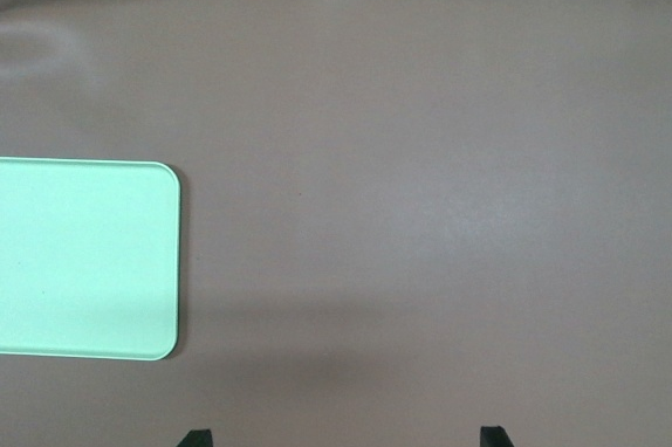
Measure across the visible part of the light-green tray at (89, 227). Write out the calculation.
True size ~ 26.6 cm
Edges: (87, 356), (90, 161)
Apparent size = sqrt((90 - 87)**2 + (356 - 161)**2) = 195 px
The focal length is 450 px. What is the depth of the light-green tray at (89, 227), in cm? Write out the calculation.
Depth = focal length * true size / apparent size = 450 * 26.6 / 195 = 61.4 cm
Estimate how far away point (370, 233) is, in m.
0.598
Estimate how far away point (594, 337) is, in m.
0.592
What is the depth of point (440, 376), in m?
0.601
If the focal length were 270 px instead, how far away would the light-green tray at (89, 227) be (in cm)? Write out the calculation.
Depth = focal length * true size / apparent size = 270 * 26.6 / 195 = 36.8 cm
